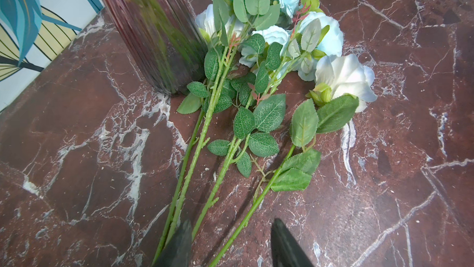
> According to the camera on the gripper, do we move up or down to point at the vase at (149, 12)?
up
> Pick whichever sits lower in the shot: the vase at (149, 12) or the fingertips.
the fingertips
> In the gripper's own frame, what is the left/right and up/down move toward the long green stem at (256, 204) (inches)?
1.2 inches to the right, 3.1 inches down
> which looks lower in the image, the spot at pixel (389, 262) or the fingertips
the spot at pixel (389, 262)
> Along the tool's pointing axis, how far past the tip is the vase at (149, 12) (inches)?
around 5.7 inches
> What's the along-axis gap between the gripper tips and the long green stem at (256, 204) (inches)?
around 3.2 inches
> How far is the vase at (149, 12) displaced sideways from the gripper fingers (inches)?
3.2 inches to the left
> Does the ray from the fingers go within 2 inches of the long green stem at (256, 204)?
no
